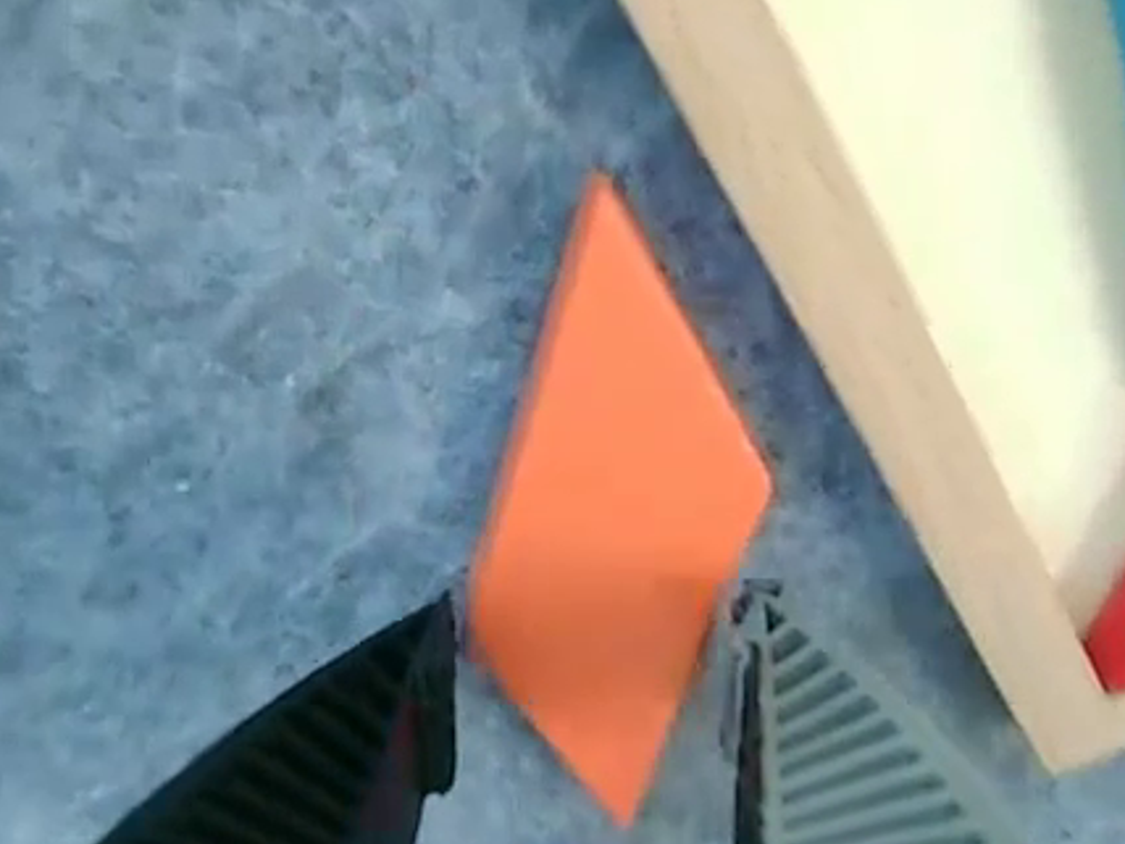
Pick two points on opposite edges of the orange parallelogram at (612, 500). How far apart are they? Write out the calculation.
Real span ~ 2.7 cm
Edges: (504, 468), (751, 542)
Span in the image = sqrt((751 - 504)**2 + (542 - 468)**2) = 258 px
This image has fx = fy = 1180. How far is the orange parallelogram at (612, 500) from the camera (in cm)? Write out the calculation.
Distance = focal length * real span / span in the image = 1180 * 2.7 / 258 = 12.3 cm
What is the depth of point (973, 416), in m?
0.117
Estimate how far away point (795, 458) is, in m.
0.122
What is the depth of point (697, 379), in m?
0.112
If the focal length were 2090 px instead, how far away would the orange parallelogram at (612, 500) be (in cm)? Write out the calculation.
Distance = focal length * real span / span in the image = 2090 * 2.7 / 258 = 21.9 cm
